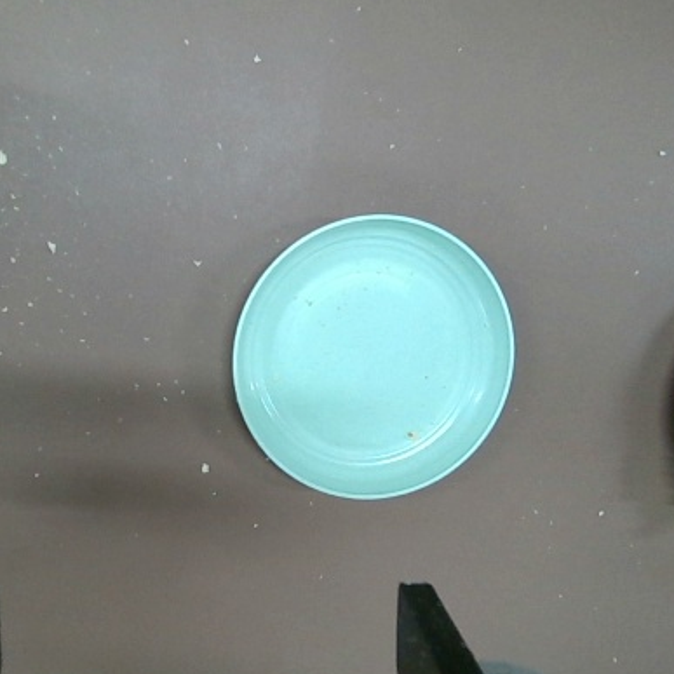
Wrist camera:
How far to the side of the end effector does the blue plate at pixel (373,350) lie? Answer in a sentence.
It comes to 10.4 cm right.
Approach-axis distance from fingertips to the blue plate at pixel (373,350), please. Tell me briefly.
Roughly 32.4 cm.
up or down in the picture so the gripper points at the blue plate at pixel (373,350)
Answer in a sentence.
Nudge it up.
